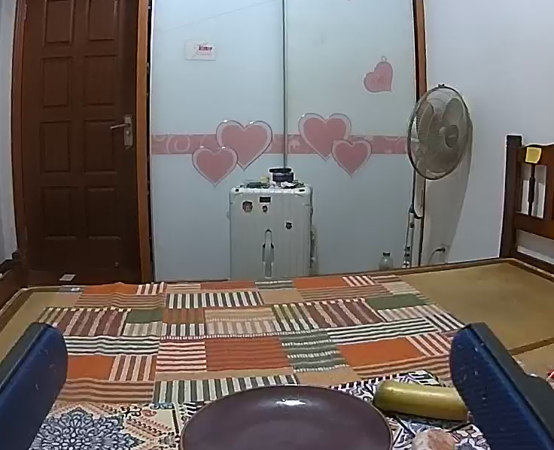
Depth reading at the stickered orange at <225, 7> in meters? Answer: not in this picture
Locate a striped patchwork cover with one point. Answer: <260, 335>
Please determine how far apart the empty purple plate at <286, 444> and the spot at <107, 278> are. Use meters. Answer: 2.59
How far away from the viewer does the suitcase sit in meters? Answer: 2.03
